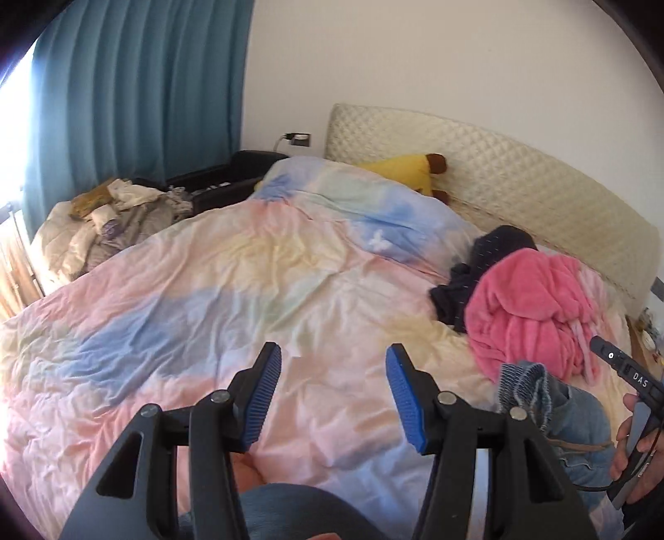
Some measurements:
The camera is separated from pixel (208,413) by 6.8cm.
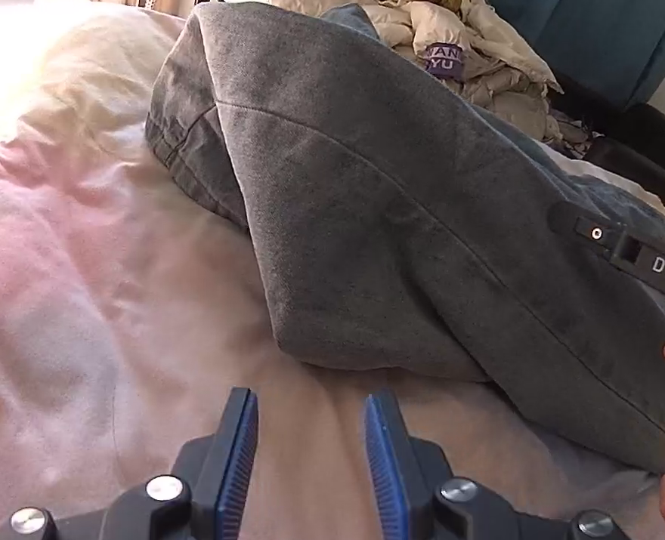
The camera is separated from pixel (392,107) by 22.2cm.
